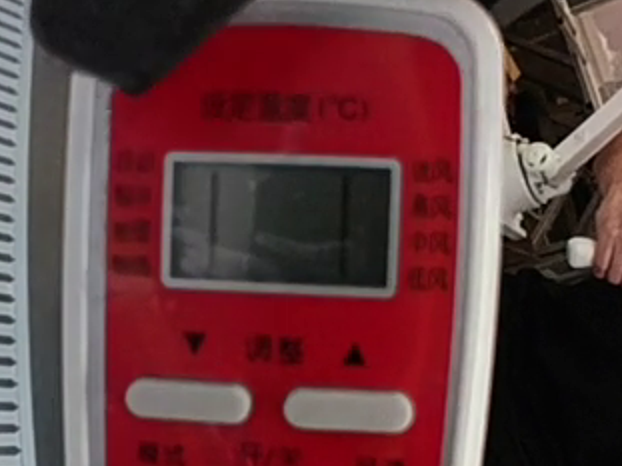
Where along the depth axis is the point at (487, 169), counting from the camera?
7.8 centimeters
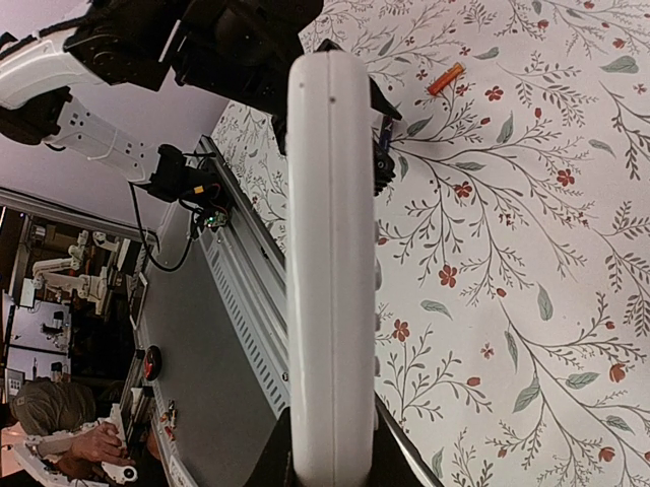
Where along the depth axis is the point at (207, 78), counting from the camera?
22.5 centimeters
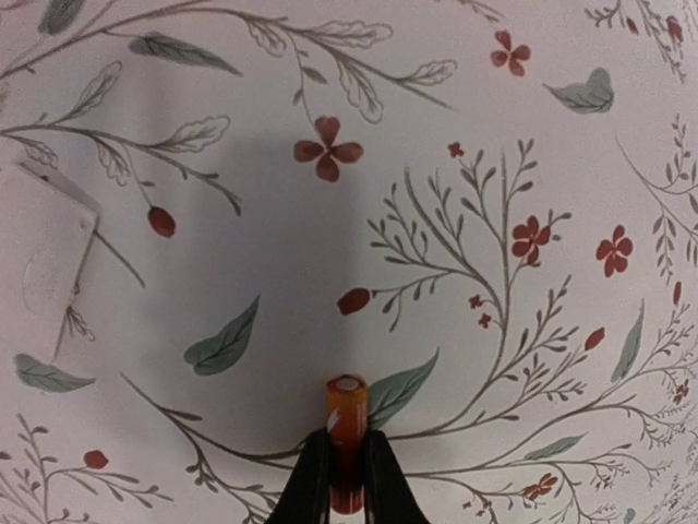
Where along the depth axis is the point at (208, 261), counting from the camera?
8.3 centimeters
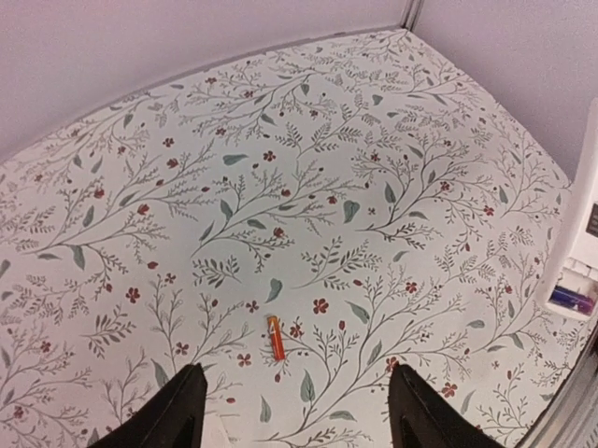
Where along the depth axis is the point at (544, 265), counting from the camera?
35.9 centimeters
